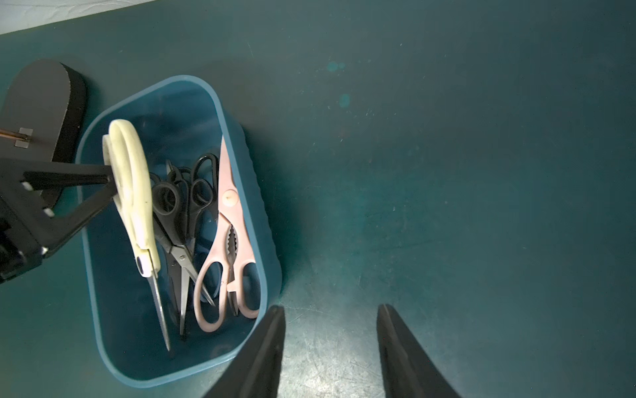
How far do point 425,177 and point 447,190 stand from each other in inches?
0.97

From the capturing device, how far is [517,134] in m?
0.224

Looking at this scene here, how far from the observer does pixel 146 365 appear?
0.192 m

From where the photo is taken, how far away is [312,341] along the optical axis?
0.230 meters

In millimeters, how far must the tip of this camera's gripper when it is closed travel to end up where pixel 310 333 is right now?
159

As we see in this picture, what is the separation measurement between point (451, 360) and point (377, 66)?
0.961ft

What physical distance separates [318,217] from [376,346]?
0.132 metres

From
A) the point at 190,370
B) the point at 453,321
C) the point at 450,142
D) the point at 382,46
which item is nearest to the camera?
the point at 190,370

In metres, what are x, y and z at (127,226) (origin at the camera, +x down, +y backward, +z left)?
(0.024, -0.196, 0.168)

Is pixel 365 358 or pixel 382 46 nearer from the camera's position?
pixel 365 358

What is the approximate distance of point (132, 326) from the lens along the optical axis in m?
0.211

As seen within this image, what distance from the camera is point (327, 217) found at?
24.4cm

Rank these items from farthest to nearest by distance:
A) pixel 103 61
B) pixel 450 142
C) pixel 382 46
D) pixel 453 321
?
1. pixel 103 61
2. pixel 382 46
3. pixel 450 142
4. pixel 453 321

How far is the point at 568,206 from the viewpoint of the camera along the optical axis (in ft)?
0.684

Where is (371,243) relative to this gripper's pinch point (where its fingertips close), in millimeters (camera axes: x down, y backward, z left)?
(-5, -139, -51)

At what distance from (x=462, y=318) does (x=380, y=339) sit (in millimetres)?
172

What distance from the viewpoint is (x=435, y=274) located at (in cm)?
21.9

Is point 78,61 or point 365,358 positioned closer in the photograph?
point 365,358

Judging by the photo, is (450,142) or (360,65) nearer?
(450,142)

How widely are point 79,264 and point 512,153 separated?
1.725 feet

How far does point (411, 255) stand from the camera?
22.5 cm

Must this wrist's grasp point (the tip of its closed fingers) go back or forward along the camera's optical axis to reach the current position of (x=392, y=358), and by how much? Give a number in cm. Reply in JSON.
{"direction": "back", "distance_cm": 1.9}

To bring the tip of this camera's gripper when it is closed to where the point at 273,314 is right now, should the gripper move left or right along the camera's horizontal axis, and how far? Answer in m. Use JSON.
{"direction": "left", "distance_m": 0.022}

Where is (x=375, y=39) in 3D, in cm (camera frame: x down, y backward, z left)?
(-17.3, -26.4, -6.7)

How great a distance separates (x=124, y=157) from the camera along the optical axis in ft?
0.639

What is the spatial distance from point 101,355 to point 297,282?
17.0cm

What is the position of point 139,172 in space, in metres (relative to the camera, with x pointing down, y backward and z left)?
(-0.020, -0.193, 0.155)
